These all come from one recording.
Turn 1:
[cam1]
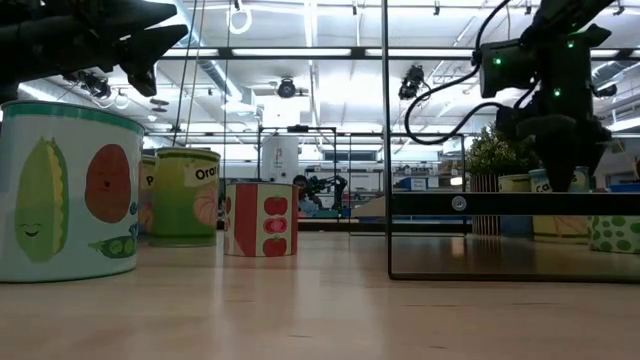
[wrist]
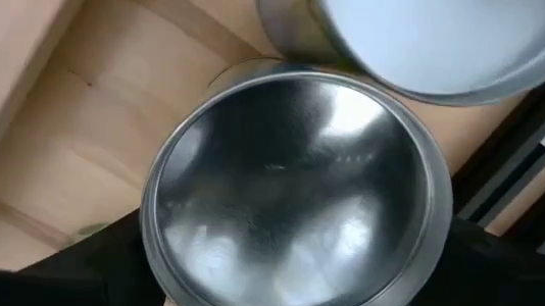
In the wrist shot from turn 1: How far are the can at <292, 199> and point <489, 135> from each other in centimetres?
16.2 centimeters
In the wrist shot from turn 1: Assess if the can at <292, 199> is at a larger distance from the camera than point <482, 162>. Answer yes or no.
no
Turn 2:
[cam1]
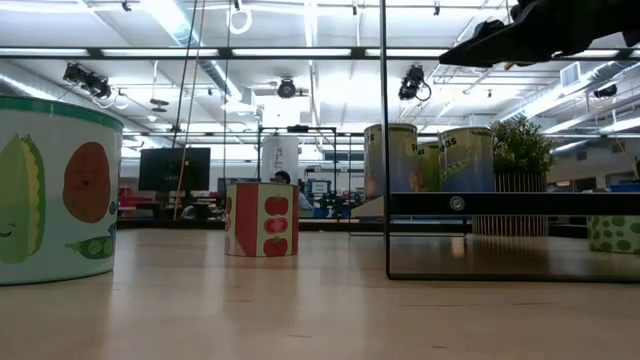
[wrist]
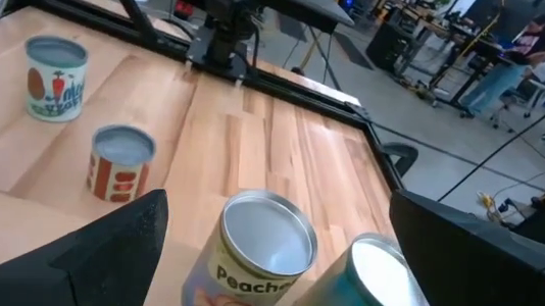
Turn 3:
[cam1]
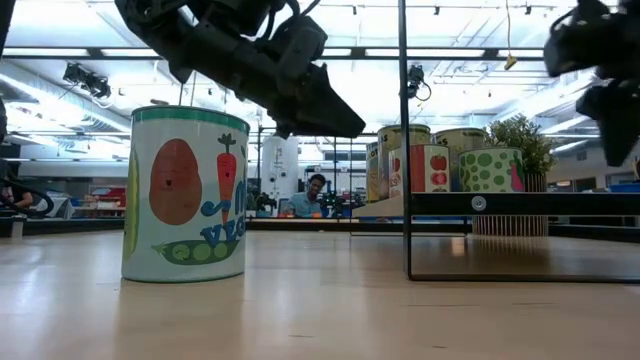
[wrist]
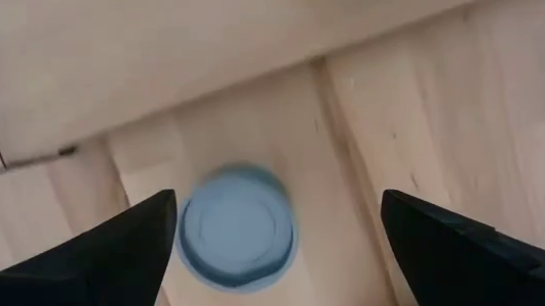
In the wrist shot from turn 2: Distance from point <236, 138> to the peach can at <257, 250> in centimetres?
35.4 centimeters
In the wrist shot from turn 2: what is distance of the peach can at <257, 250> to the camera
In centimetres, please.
20.4 centimeters
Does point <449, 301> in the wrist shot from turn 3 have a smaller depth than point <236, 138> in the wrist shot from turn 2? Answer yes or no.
yes
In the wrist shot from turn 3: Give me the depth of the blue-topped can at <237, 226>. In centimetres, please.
16.9 centimeters
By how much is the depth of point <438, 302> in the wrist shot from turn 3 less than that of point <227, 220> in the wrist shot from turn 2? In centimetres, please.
12.7 centimeters
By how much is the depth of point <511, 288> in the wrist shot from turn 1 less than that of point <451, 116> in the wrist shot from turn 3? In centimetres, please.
13.1 centimeters
